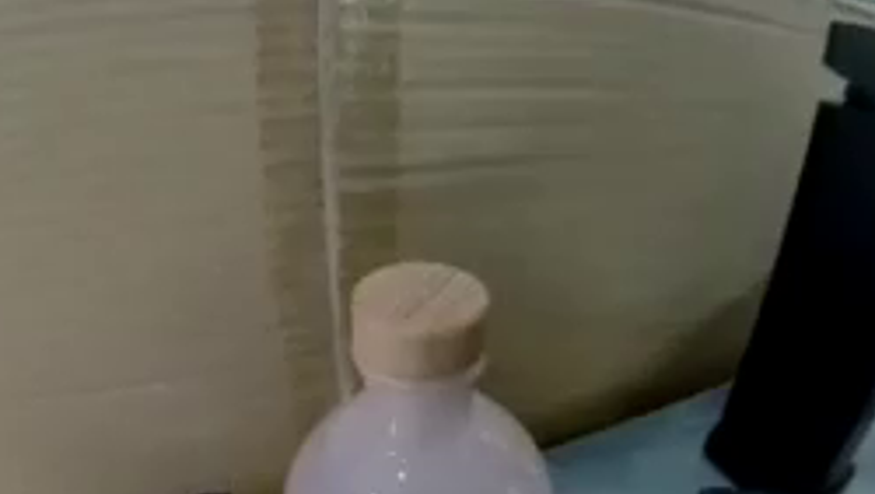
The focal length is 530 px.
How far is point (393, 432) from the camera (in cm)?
11.1
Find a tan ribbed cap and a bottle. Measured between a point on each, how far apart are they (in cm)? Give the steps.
Tan ribbed cap: at (421, 313), depth ≈ 10.7 cm
Bottle: at (421, 488), depth ≈ 10.9 cm
Offset in the image plane ≈ 3.9 cm
Depth offset = 10.9 − 10.7 = 0.2 cm
Total distance = √(offset in the image plane² + depth offset²) = √(3.9² + 0.2²) = 3.9 cm
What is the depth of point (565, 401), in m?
0.223
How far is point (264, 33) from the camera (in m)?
0.131
